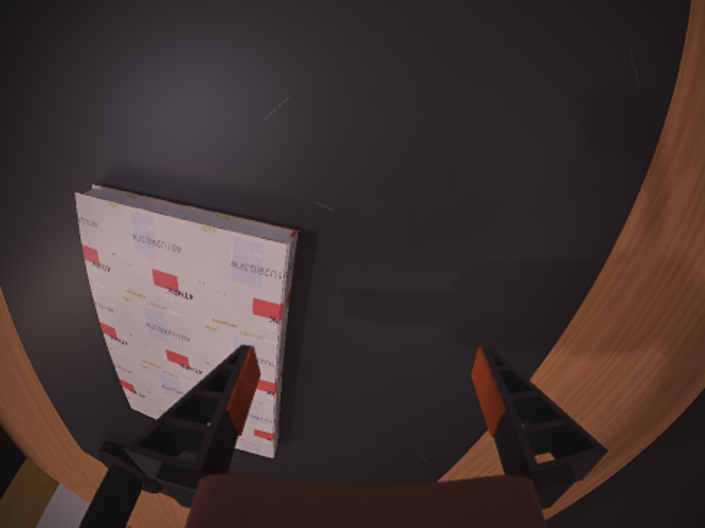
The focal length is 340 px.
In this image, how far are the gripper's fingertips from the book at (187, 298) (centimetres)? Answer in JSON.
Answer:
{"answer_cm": 9}
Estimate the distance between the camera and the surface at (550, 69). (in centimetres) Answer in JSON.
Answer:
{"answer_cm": 11}
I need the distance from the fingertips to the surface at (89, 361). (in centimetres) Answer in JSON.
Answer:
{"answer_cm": 25}
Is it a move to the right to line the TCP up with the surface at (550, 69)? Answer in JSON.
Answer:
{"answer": true}
